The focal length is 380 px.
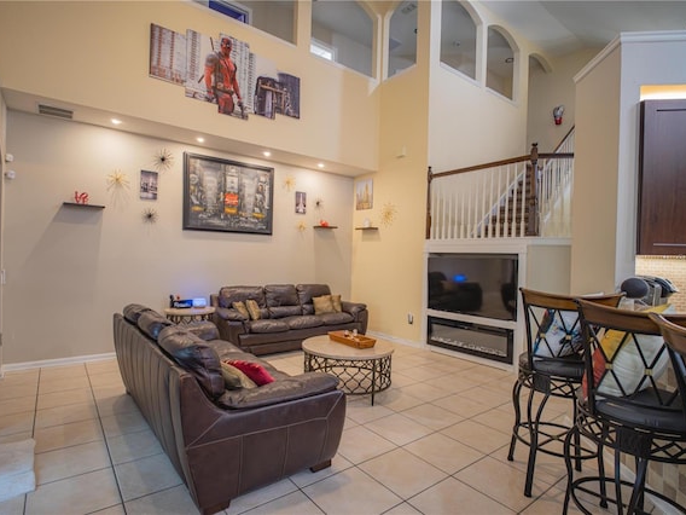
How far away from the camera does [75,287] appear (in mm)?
4571

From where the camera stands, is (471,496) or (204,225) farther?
(204,225)

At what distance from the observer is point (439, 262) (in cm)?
571

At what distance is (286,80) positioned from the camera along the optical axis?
569cm

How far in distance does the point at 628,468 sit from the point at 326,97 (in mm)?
5775

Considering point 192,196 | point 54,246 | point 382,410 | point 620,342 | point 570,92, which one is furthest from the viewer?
point 570,92

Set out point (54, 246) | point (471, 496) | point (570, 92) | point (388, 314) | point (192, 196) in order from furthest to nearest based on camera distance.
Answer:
point (570, 92) → point (388, 314) → point (192, 196) → point (54, 246) → point (471, 496)

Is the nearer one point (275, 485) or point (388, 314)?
point (275, 485)

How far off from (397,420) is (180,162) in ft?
14.3

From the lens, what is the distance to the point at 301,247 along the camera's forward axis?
6587mm

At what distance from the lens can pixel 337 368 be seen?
458 centimetres

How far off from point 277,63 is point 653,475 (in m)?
6.00

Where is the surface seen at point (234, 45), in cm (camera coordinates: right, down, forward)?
(-149, -291, 519)

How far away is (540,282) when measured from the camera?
4.77 m

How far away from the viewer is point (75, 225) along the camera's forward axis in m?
4.55

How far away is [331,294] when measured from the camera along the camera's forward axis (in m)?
6.68

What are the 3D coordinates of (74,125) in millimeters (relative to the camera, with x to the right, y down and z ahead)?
(-3249, -1598, 4524)

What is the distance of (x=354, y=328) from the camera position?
5971mm

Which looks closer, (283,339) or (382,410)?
(382,410)

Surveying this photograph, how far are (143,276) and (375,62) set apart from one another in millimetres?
5299

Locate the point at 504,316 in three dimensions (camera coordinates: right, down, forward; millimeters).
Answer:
(2075, 755, 4955)

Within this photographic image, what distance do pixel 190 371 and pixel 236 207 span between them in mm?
4082

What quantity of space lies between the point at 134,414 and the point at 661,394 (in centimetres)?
361
